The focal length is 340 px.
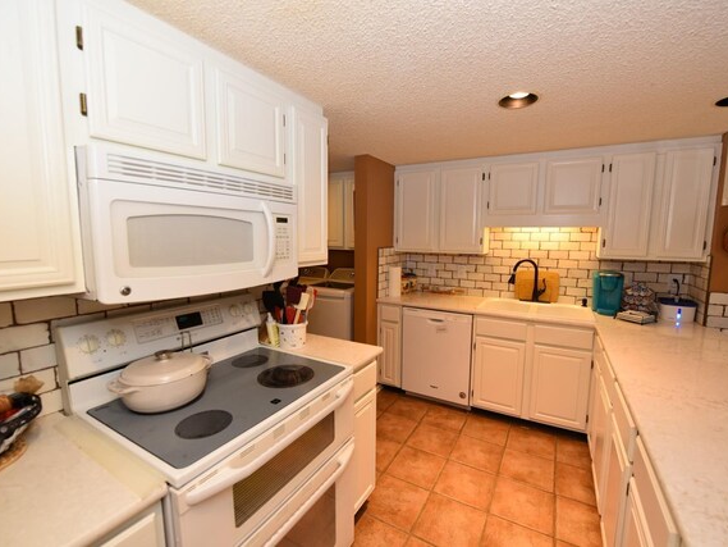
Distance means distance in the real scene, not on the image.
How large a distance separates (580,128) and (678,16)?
43.2 inches

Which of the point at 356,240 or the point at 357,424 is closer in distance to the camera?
the point at 357,424

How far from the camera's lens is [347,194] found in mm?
3292

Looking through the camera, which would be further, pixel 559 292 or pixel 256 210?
pixel 559 292

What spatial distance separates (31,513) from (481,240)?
9.43 ft

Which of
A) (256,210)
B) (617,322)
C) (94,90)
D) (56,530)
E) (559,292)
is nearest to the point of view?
(56,530)

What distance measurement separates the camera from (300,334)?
1783mm

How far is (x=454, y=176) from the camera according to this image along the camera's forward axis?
9.67 ft

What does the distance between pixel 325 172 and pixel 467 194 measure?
1.53m

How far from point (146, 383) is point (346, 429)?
812mm

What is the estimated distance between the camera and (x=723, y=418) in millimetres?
1106

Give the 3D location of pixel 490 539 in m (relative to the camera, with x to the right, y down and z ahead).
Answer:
(0.64, 1.33, 1.67)

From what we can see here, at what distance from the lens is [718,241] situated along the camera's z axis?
2091mm

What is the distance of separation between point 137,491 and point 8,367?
69cm

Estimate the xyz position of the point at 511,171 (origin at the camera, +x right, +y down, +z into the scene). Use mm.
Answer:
(1203, -834, 2715)

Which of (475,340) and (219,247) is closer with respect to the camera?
(219,247)

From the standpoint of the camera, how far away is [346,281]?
3.60 metres

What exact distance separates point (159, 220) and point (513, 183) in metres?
2.55

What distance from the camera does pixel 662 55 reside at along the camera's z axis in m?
1.21

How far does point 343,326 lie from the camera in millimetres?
3080

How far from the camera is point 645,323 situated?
2.21m

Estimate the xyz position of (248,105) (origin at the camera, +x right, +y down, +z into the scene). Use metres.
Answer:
(-0.48, -0.70, 1.43)

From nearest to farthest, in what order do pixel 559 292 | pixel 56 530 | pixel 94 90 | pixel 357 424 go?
pixel 56 530 < pixel 94 90 < pixel 357 424 < pixel 559 292
